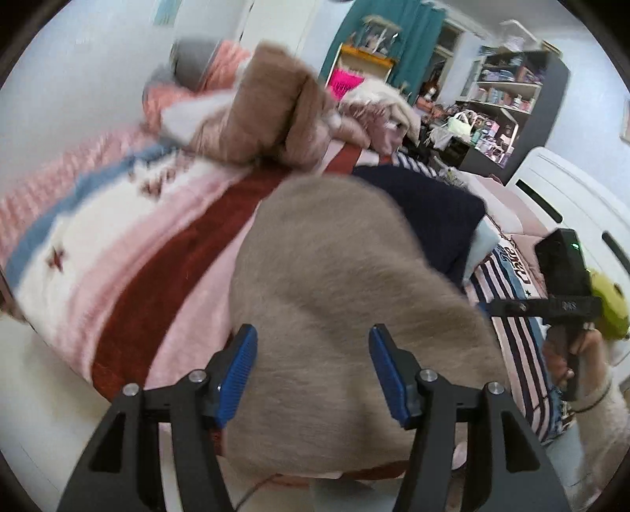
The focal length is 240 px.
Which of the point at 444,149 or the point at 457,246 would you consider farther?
the point at 444,149

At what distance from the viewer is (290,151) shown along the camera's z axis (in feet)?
1.501

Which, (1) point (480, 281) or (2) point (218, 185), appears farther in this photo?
(1) point (480, 281)

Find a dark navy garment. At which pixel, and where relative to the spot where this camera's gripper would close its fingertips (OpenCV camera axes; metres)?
(430, 208), offset (0.202, -0.136, 0.246)

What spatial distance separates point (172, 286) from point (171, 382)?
104mm

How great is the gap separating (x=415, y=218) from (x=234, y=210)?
11.75 inches

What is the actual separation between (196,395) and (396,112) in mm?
1994

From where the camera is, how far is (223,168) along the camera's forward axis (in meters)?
0.441

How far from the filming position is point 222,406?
0.211 ft

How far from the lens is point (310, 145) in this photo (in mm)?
471

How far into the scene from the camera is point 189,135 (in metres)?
0.441

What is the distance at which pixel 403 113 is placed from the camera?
1511mm

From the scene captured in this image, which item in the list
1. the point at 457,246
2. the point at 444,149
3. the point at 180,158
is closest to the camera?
the point at 457,246

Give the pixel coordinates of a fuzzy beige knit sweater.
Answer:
[335,299]

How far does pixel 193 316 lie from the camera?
0.215 meters

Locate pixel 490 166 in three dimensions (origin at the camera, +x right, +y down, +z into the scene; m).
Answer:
(1.244, -0.705, 1.258)

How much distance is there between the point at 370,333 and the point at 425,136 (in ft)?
8.104

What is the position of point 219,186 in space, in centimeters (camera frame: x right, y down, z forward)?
(-16.6, -14.2, 39.0)

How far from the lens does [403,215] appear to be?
0.390 metres
